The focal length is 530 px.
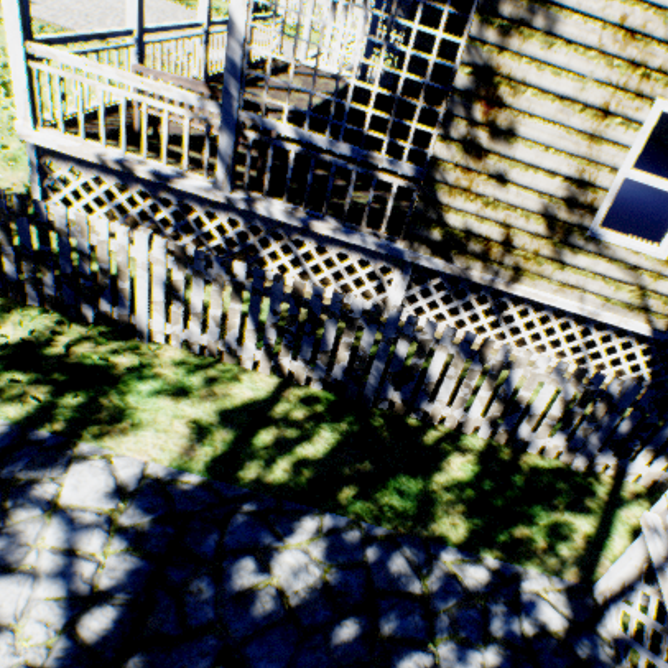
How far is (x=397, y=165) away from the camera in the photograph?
248 inches

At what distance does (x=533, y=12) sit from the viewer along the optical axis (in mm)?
5127

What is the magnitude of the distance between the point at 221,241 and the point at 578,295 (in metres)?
4.83

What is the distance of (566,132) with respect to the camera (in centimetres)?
560

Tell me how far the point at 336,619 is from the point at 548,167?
5107mm

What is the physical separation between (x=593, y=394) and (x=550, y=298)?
1.86 m

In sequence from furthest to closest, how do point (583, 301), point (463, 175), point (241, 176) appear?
point (241, 176)
point (583, 301)
point (463, 175)

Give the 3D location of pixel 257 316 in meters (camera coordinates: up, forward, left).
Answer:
(0.17, 5.46, 0.74)

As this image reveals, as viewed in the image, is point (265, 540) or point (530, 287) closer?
point (265, 540)

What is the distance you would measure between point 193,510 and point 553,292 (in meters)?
4.98

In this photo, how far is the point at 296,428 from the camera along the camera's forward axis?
5364 millimetres

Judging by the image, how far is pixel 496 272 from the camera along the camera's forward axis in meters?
6.66

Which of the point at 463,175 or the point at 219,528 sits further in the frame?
the point at 463,175

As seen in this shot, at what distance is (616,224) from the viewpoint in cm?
1019

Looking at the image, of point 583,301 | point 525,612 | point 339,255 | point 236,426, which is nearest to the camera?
point 525,612

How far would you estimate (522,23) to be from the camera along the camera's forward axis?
520 centimetres

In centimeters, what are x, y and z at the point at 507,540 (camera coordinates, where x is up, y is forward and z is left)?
(-193, 470, -163)

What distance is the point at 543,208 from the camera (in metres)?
6.08

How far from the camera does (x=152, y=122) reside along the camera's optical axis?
28.4ft

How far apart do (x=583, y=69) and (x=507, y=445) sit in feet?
13.4

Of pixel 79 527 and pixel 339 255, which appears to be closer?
pixel 79 527

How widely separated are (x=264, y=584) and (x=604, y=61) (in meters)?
5.85

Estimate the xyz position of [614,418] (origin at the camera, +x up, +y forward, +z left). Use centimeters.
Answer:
(-89, 514, -293)
